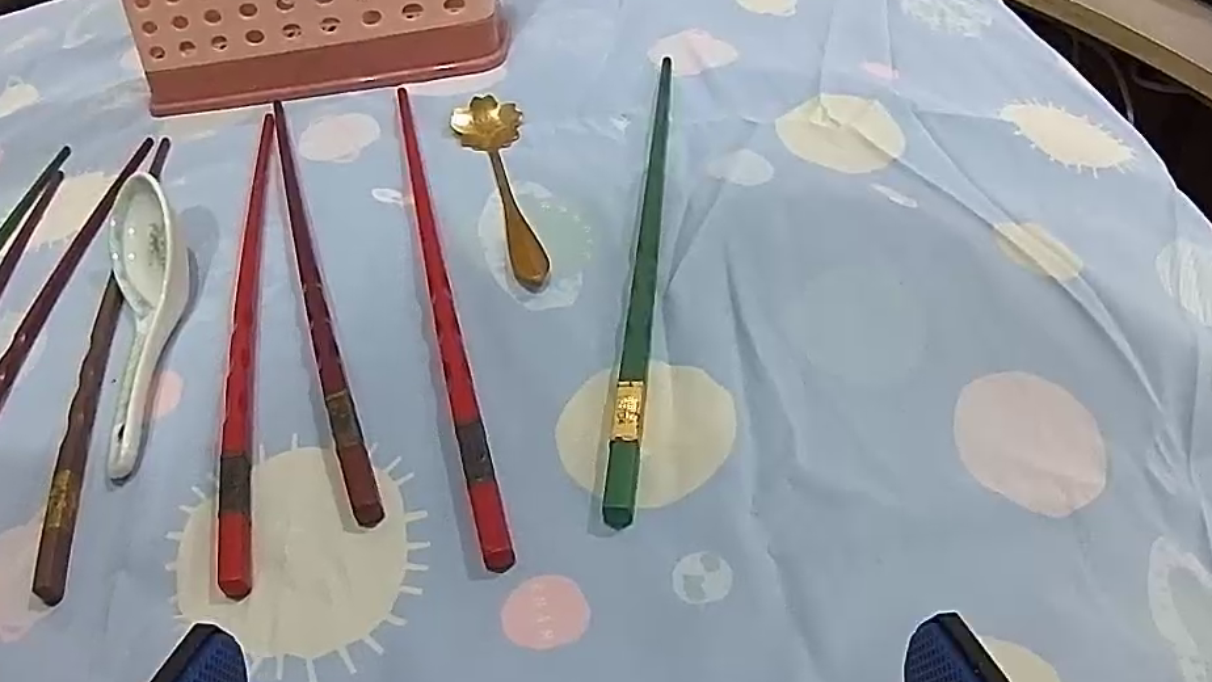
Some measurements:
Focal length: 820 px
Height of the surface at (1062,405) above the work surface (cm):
0.0
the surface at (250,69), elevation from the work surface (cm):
1.5
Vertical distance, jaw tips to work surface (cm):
3.8
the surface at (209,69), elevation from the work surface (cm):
1.8
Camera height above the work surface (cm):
15.9
